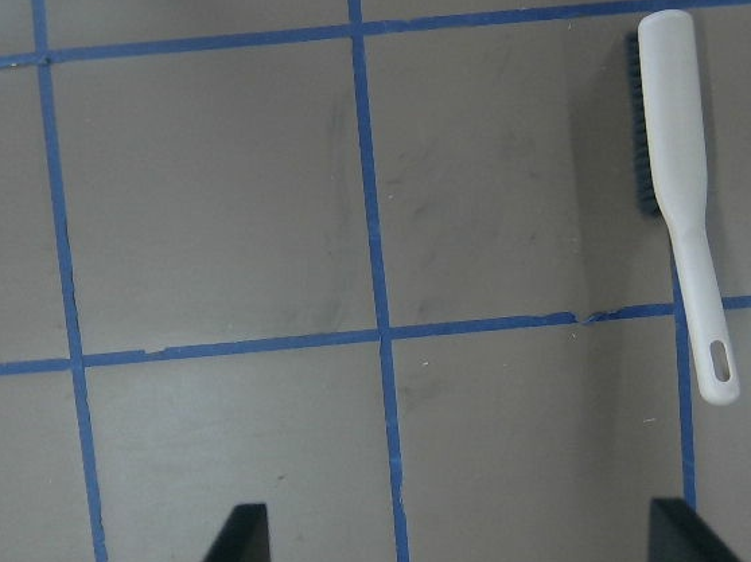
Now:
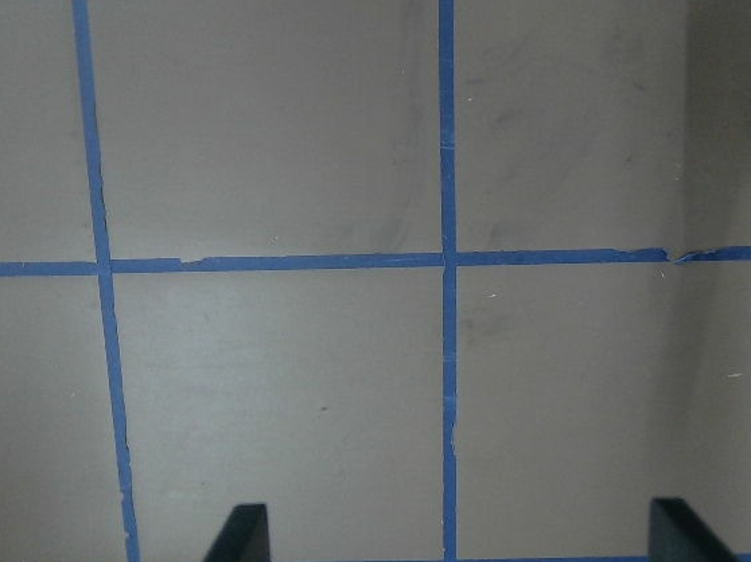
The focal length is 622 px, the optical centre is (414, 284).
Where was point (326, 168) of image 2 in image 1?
[270, 262]
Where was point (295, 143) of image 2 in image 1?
[242, 242]
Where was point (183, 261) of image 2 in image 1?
[148, 352]
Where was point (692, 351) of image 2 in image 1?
[608, 401]
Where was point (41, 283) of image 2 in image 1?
[20, 380]
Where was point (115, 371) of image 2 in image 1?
[89, 456]
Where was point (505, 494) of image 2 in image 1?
[453, 546]
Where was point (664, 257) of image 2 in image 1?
[573, 319]
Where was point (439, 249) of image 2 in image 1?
[374, 326]
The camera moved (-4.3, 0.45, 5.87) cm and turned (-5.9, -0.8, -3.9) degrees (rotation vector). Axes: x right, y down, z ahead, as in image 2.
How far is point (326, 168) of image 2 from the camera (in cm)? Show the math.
Same point in image 1: (270, 262)
Lens distortion: small
Without the rotation = (270, 262) rotated by (5.9, 0.8, 3.9) degrees = (282, 188)
Disparity in x = 282 - 326 = -44 px
Pixels from centre = 282 - 414 = -132 px
Depth = (focal length * move right - pixels from centre * move ahead) / disparity = (622 * (-4.3) - (-132) * 5.87) / (-44) = (-2674.6 - (-774.84)) / (-44) = -1899.76 / (-44) = 43.2 cm
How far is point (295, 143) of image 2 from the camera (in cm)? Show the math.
Same point in image 1: (242, 242)
Lens distortion: small
Without the rotation = (242, 242) rotated by (5.9, 0.8, 3.9) degrees = (255, 166)
Disparity in x = 255 - 295 = -40 px
Pixels from centre = 255 - 414 = -159 px
Depth = (focal length * move right - pixels from centre * move ahead) / disparity = (622 * (-4.3) - (-159) * 5.87) / (-40) = (-2674.6 - (-933.33)) / (-40) = -1741.27 / (-40) = 43.5 cm
